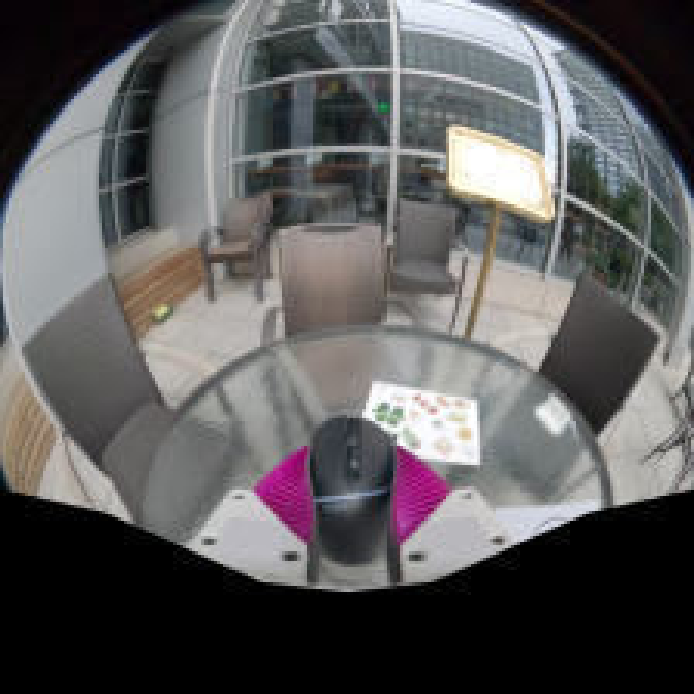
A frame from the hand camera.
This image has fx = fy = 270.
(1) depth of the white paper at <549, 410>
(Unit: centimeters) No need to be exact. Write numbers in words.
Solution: forty-six centimetres
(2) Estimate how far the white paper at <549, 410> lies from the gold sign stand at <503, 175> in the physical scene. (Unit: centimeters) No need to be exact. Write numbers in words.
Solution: eighty centimetres
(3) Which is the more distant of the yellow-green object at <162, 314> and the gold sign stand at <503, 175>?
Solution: the yellow-green object
